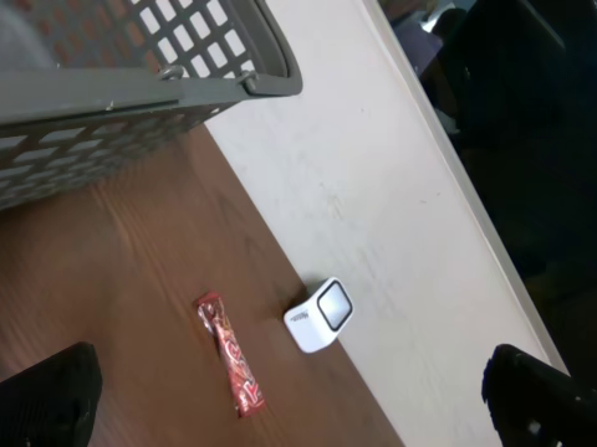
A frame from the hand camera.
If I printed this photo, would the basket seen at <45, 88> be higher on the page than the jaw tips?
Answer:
Yes.
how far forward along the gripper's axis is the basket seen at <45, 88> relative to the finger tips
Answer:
I'd say 5.6 cm.
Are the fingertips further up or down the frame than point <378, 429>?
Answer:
The fingertips are further up in the frame.
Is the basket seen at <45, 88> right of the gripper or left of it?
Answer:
Left!
